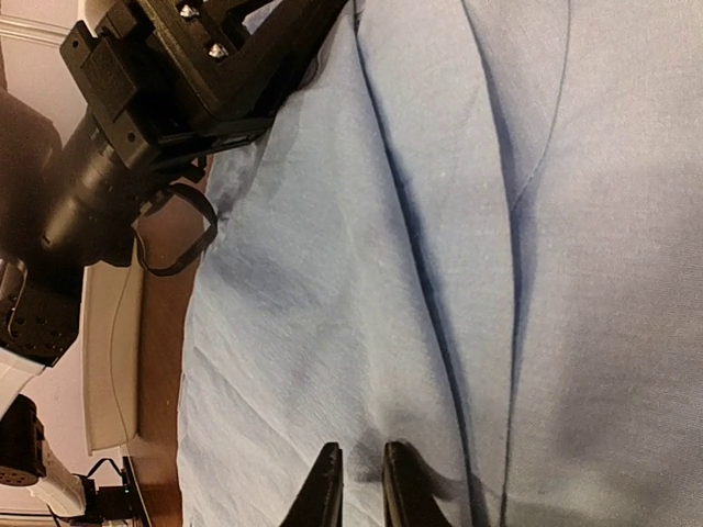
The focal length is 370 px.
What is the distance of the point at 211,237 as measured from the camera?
183mm

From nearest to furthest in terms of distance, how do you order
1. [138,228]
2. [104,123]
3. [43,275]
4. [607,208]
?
1. [607,208]
2. [104,123]
3. [43,275]
4. [138,228]

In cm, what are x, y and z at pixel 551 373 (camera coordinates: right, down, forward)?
(3.9, 2.3, 6.6)

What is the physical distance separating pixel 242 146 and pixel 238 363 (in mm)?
98

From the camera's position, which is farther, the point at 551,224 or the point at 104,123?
the point at 104,123

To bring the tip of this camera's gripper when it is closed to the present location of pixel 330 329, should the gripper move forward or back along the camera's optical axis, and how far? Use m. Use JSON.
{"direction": "forward", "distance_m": 0.022}

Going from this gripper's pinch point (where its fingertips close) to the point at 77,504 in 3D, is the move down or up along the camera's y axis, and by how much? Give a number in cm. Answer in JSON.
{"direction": "down", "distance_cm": 31.0}

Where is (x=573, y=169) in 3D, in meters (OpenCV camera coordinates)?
(0.045, -0.019, 0.067)

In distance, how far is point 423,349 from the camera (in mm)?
86

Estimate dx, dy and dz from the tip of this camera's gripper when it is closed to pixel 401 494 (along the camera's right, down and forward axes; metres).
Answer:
(0.008, -0.006, -0.026)

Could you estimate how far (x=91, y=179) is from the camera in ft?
0.428

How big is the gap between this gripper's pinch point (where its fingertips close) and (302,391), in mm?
34

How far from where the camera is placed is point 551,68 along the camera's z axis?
0.069 metres

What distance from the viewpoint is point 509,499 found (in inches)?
2.71

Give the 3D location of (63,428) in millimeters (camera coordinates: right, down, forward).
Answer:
(-614, 350, 555)

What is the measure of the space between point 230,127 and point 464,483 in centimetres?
13.3

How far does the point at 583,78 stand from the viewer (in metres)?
0.065

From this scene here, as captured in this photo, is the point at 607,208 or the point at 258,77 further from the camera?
the point at 258,77

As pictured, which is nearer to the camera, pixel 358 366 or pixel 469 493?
pixel 469 493

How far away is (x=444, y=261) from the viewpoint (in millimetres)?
86

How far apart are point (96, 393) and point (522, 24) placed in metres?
0.535

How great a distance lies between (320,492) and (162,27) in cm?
14.2

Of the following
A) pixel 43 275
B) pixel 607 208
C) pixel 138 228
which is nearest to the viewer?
pixel 607 208

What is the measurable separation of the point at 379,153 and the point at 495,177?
1.39 inches

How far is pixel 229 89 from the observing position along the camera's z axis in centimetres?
10.6

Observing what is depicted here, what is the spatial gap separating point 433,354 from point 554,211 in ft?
0.139

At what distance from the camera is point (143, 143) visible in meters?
0.097
